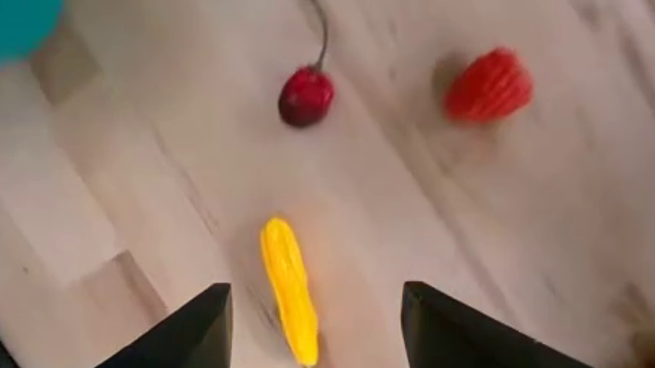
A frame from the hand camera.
(1) Sweeping a sheet leftward across the whole view, which ends up covered first: the dark cherry seen at <305, 96> or the red berry seen at <489, 84>?
Solution: the red berry
(2) If the red berry seen at <489, 84> slid a bit rightward in the camera's view, would the room between it and the gripper become larger or smaller?
Solution: larger
